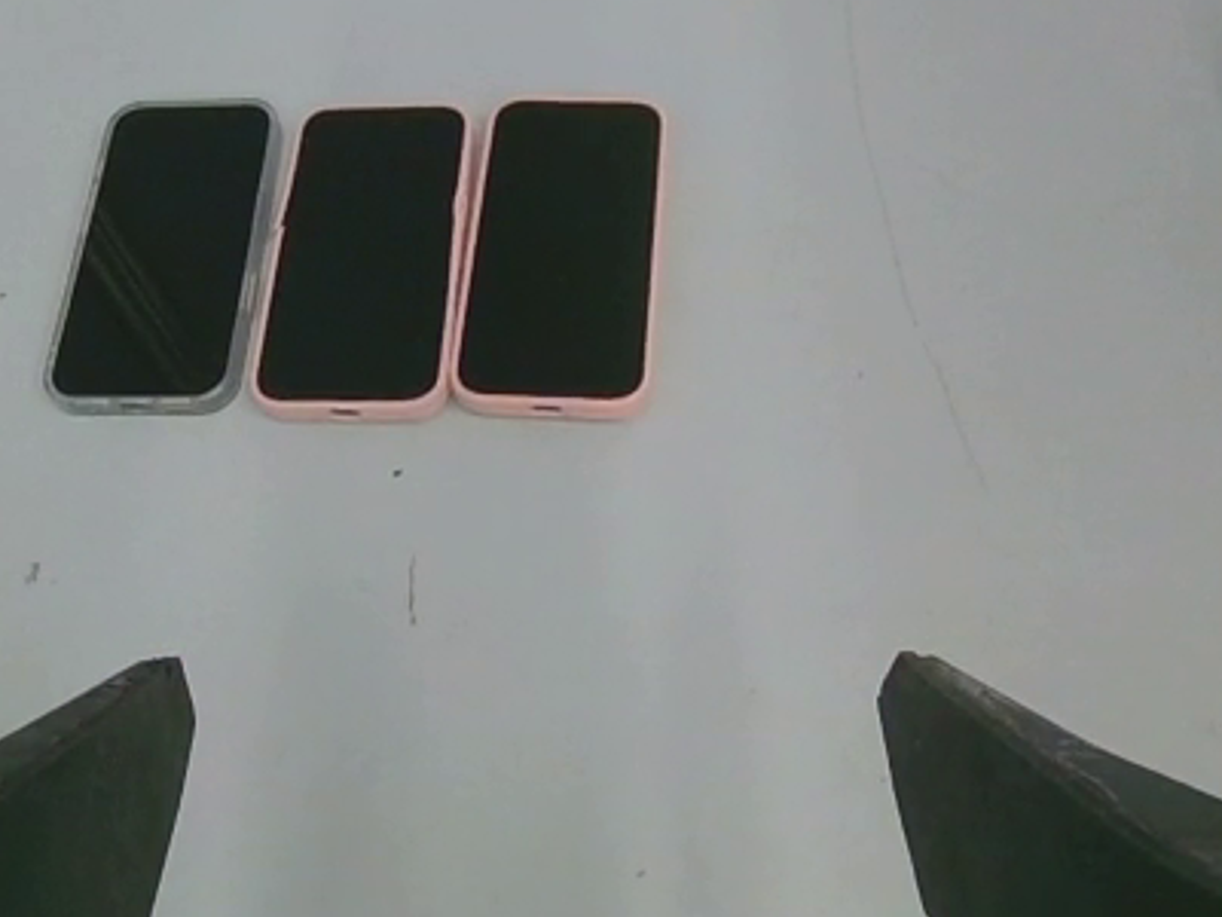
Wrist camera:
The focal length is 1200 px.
**Question:** If I poke the black phone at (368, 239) on its right side, will it slide toward the centre of the photo?
**Answer:** no

**Question:** Suppose the robot wants the black phone to leave its view as fast as possible. Should it rotate the camera right or left?
**Answer:** right

